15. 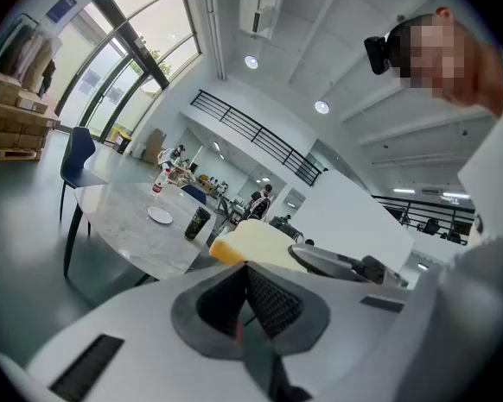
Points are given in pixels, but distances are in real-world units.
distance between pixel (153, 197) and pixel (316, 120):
5.9m.
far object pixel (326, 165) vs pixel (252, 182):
Pixel (252, 182).
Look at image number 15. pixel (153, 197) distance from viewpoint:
0.8m.
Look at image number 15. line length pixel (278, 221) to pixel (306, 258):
4.0m.
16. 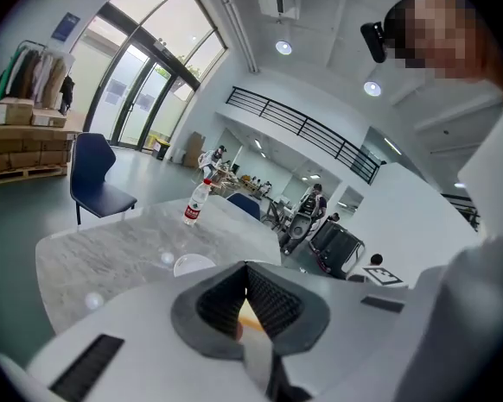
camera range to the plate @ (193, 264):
0.4m.
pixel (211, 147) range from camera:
5.2m.
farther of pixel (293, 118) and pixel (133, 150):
Pixel (293, 118).
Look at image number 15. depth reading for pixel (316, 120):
4.4m.
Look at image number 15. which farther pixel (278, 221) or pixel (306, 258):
Pixel (278, 221).
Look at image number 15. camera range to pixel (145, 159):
3.7m.
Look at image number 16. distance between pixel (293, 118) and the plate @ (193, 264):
4.8m.
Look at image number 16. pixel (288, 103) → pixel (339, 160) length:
2.6m.
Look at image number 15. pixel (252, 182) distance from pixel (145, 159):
4.9m.
